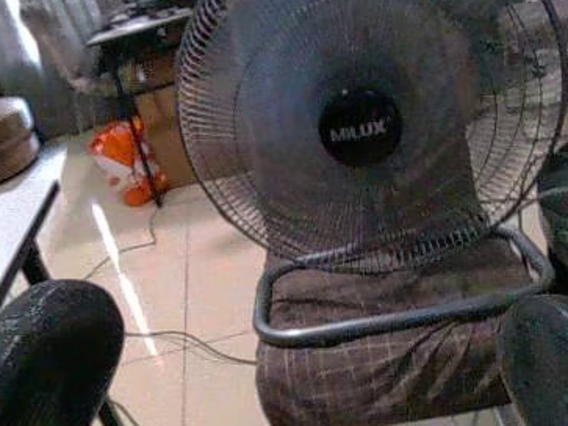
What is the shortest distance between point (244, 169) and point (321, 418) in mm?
314

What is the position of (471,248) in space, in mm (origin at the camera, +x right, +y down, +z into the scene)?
(258, 49, 889)

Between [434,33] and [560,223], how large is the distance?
362 mm

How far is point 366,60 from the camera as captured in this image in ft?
2.292

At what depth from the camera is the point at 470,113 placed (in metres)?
0.728

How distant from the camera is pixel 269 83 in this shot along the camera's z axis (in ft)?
2.341

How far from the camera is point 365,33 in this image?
69.2 cm

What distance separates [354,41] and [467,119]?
15.7 centimetres

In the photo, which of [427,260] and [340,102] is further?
[427,260]

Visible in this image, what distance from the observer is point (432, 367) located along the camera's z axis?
2.413 feet

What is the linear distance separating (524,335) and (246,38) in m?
0.647

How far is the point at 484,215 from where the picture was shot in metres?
0.792

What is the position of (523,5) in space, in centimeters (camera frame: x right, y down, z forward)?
(24.3, -21.0, 67.2)

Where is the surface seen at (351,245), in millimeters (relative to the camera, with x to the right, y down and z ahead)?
(85, 42, 817)

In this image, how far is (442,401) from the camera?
748 millimetres

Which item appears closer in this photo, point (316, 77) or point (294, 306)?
point (316, 77)

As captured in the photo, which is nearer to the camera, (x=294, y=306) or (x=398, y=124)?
(x=398, y=124)

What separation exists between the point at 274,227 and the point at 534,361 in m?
0.705

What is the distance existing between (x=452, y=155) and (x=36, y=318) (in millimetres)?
714

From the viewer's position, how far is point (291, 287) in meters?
0.896

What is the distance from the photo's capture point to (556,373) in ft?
0.289
